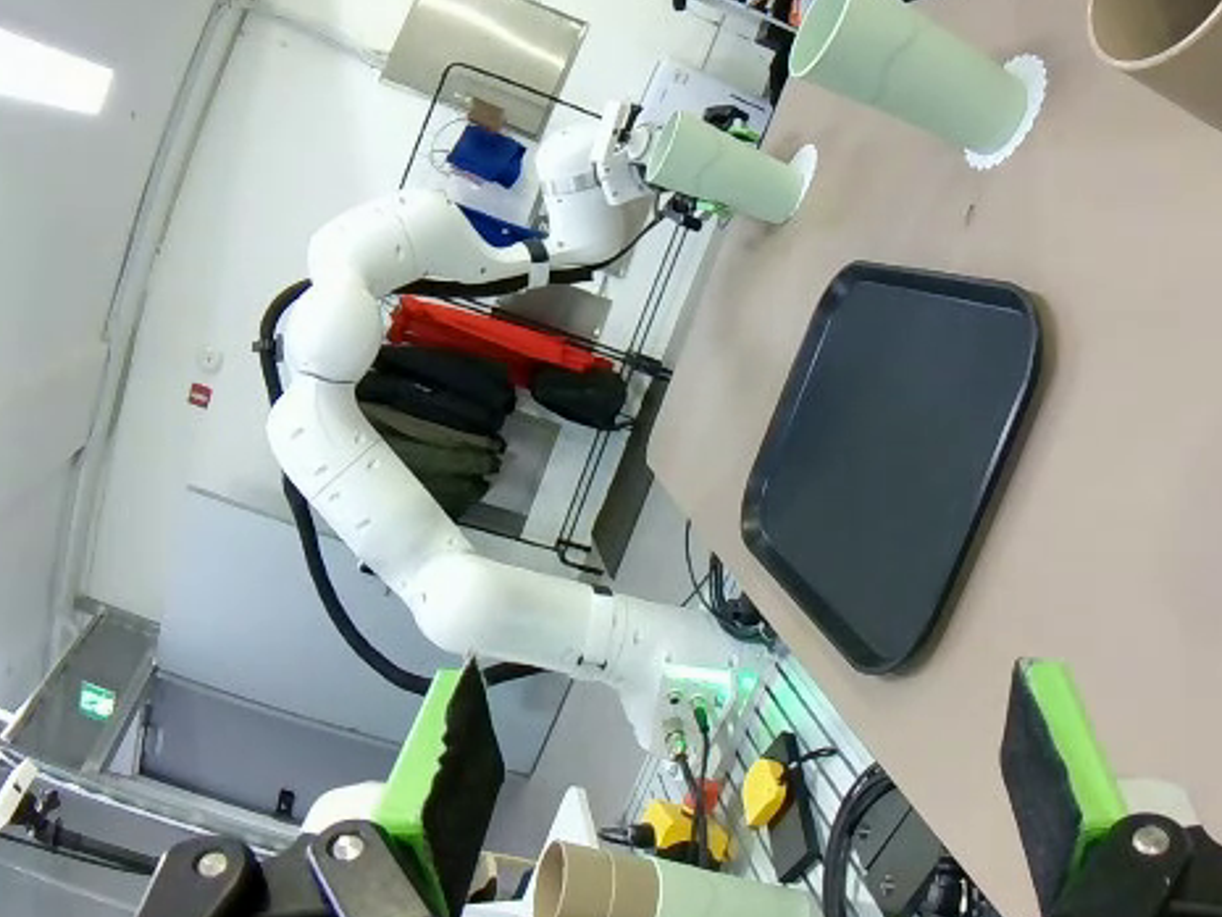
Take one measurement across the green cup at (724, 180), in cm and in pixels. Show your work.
Actual size ≈ 7.4 cm
Endpoints: (718, 203), (736, 140)
Size in the image = √((736 − 718)² + (203 − 140)²) = 66 px
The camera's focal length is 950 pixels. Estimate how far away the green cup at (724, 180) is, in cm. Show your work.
Distance from the camera = focal length × actual size ÷ size in the image = 950 × 7.4 ÷ 66 = 106.5 cm
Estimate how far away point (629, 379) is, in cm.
441.4
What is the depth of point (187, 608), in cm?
378.8
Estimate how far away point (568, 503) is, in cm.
458.2
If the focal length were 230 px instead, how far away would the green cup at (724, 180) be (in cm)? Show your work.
Distance from the camera = focal length × actual size ÷ size in the image = 230 × 7.4 ÷ 66 = 25.8 cm
